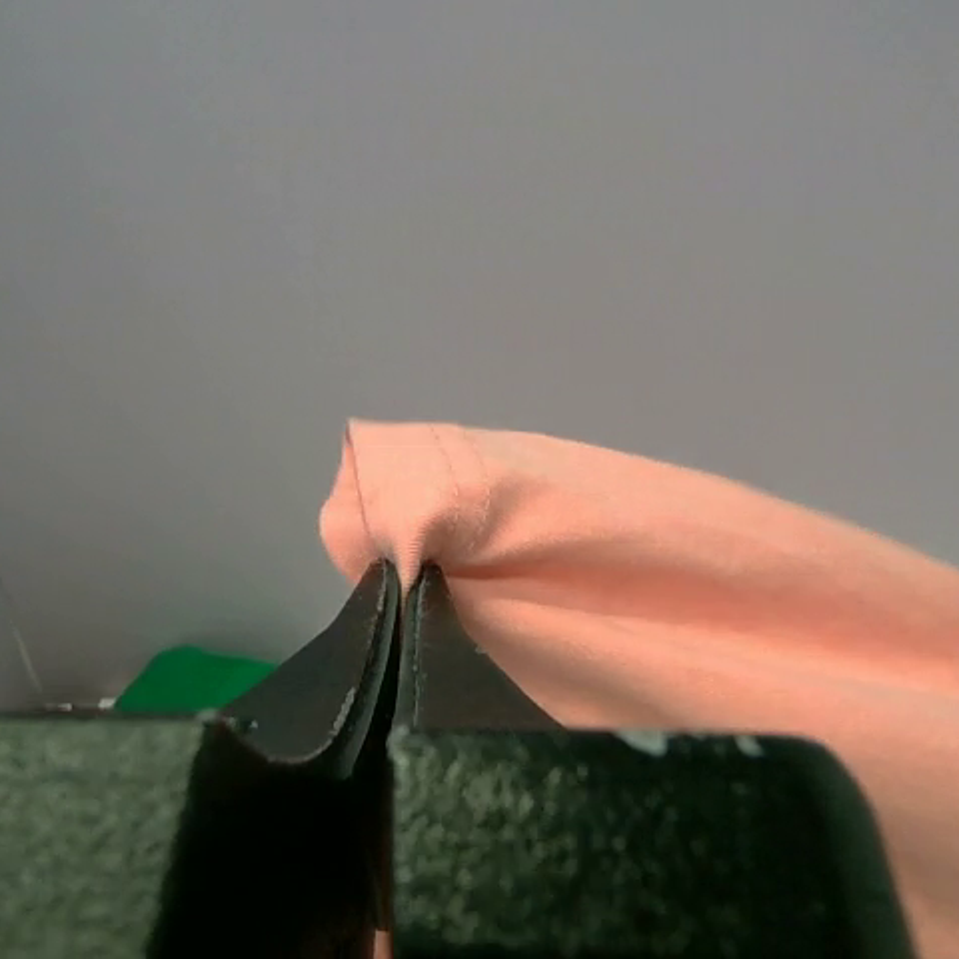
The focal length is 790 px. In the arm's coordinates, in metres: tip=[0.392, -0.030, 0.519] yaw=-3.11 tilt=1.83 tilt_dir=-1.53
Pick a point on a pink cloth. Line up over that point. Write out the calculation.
Pink cloth: pixel (644, 594)
Spot straight below the gripper: (407, 577)
Error right in the picture ≈ 0.045 m
Error up in the picture ≈ -0.003 m
Picture right, in the arm's axes = (cos(yaw), sin(yaw)) = (cos(-3.11), sin(-3.11)) = (-1.000, -0.032)
Picture up, in the arm's axes = (-sin(yaw), cos(yaw)) = (0.032, -1.000)
Move = error right * picture right + error up * picture up = 0.045 * (-1.000, -0.032) + (-0.003) * (0.032, -1.000) = (-0.045, 0.002) m
Goal = tip + move = (0.392, -0.030) + (-0.045, 0.002) = (0.347, -0.028) m
Distance to move = sqrt((-0.045)^2 + 0.002^2) = 0.045 m
Already lined up (within 0.02 m)? 0.045 >= 0.02, so no
